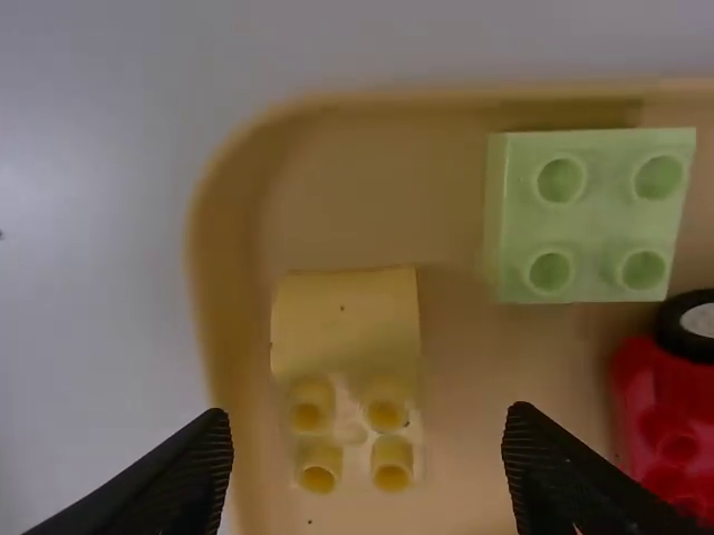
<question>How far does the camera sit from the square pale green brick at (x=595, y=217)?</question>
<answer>7.8 cm</answer>
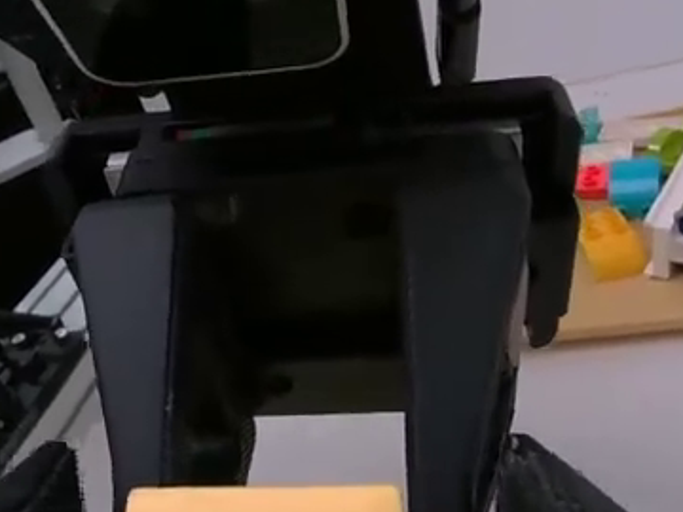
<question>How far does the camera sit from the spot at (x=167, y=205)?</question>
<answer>12.3 cm</answer>
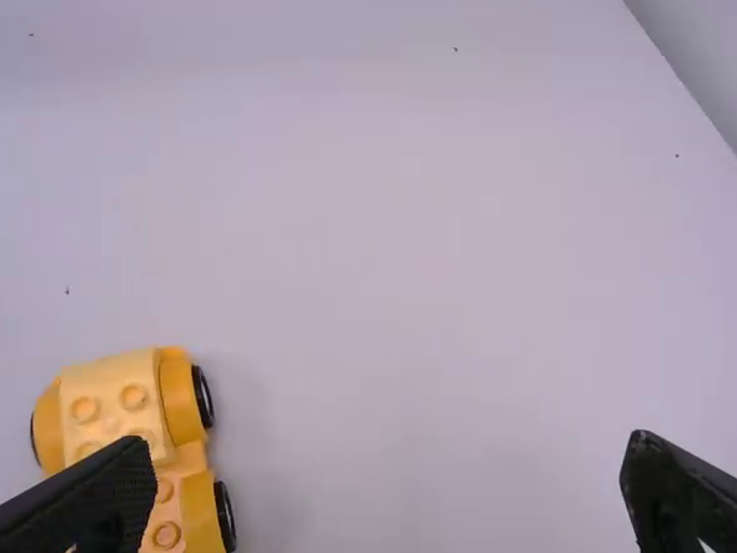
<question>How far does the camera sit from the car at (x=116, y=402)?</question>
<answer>17.4 cm</answer>
